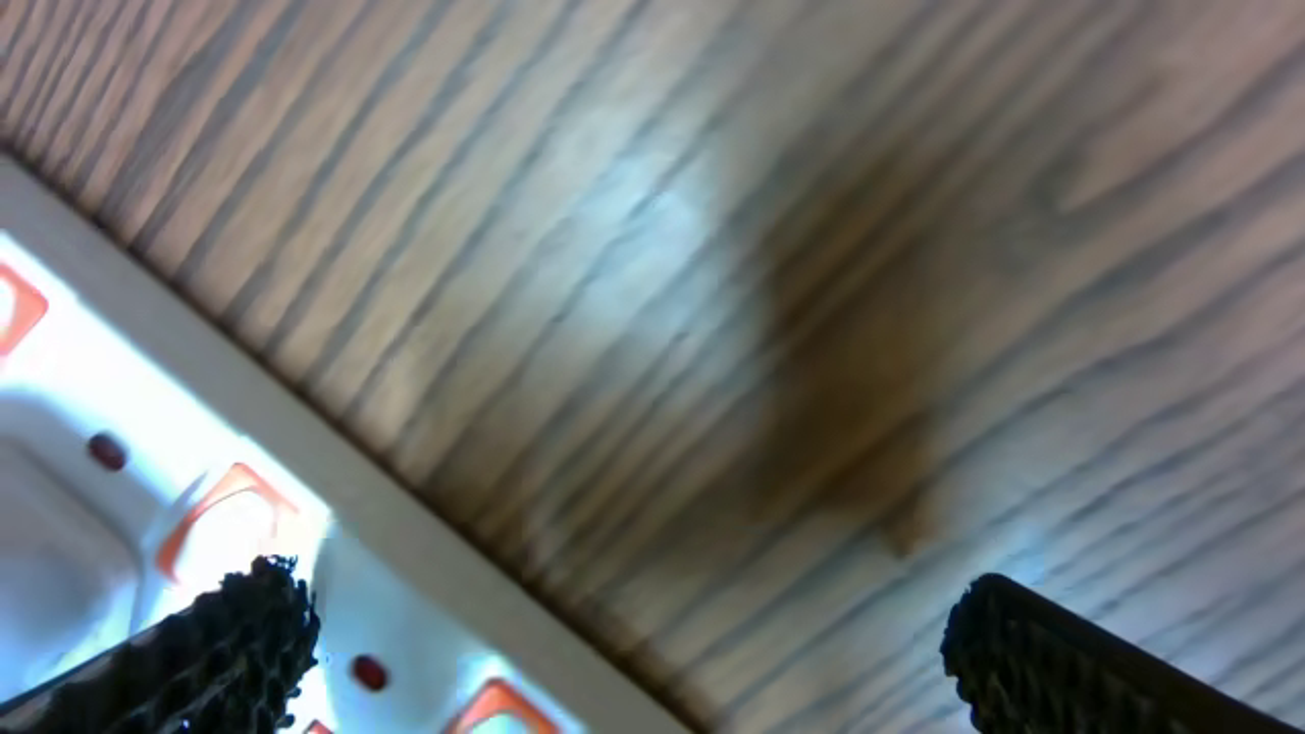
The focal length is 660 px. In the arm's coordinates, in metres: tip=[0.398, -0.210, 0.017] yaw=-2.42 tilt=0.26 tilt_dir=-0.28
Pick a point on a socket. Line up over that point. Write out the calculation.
Socket: at (107, 451)
Where the gripper would land: (665, 531)
Gap right in the picture ≈ -0.088 m
Gap up in the picture ≈ 0.018 m
Picture right, in the arm's axes = (cos(yaw), sin(yaw)) = (cos(-2.42), sin(-2.42)) = (-0.751, -0.661)
Picture up, in the arm's axes = (-sin(yaw), cos(yaw)) = (0.661, -0.751)
Move = gap right × picture right + gap up × picture up = -0.088 × (-0.751, -0.661) + 0.018 × (0.661, -0.751) = (0.078, 0.045) m
Goal = tip + move = (0.398, -0.210) + (0.078, 0.045) = (0.476, -0.165) m
Length of the move = √(0.078² + 0.045²) = 0.090 m
Lined up before moving (within 0.02 m)? 0.090 ≥ 0.02, so no
